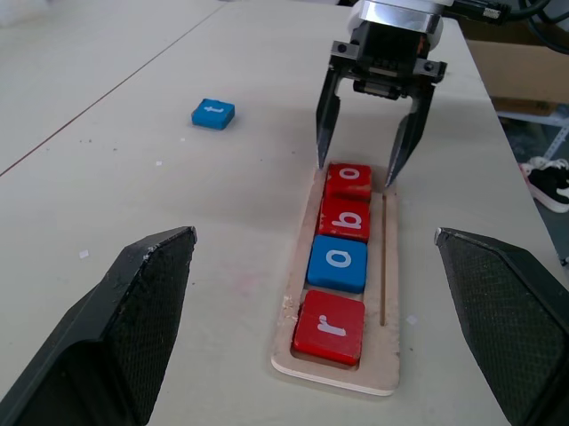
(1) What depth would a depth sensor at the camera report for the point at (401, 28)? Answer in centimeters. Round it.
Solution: The estimated depth of the point at (401, 28) from the camera is 22 cm.
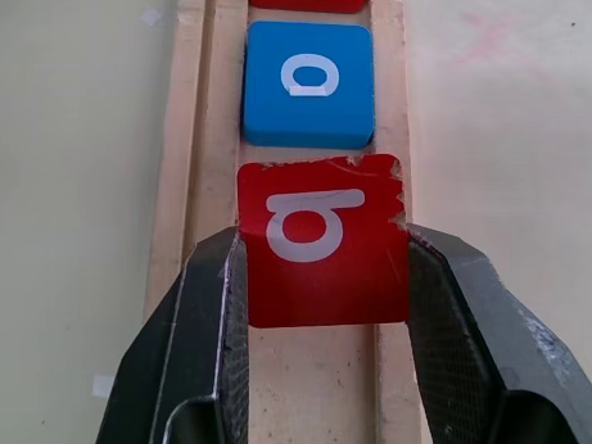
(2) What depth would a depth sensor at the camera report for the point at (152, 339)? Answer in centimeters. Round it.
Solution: The estimated depth of the point at (152, 339) from the camera is 7 cm.
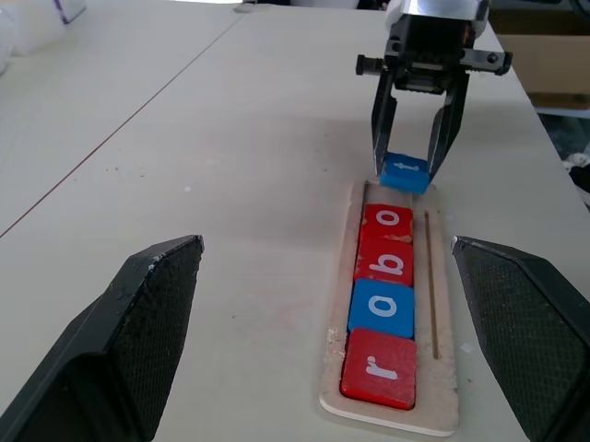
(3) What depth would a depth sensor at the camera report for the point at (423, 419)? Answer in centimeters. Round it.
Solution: The estimated depth of the point at (423, 419) from the camera is 15 cm.
